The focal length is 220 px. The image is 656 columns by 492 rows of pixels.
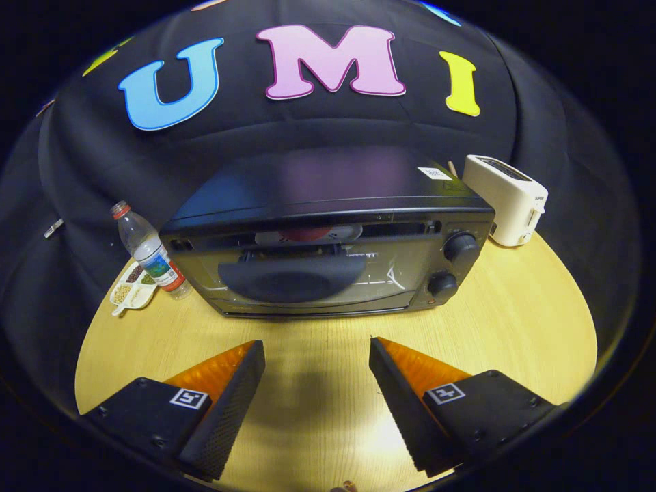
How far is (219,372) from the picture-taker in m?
0.091

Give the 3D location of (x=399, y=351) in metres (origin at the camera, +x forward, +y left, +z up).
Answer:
(0.120, -0.045, -0.074)

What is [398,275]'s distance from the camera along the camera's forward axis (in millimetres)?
196

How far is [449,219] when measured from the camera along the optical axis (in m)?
0.151

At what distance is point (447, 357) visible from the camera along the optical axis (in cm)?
21.8

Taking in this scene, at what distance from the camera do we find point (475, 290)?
289 millimetres

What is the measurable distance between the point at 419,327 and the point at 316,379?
148mm

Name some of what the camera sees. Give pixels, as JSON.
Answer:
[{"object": "wooden counter", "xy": [515, 321]}]

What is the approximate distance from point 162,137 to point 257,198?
606 millimetres

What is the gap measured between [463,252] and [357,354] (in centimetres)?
17.8

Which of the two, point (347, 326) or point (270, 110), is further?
point (270, 110)

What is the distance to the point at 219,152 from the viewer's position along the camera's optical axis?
532 millimetres

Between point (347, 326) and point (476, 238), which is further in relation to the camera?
point (347, 326)

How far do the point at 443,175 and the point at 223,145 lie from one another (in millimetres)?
576

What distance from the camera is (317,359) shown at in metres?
0.232

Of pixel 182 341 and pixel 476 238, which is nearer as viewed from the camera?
pixel 476 238

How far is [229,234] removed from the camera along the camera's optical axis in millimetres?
154

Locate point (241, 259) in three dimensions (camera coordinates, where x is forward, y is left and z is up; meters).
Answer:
(0.171, 0.070, -0.012)
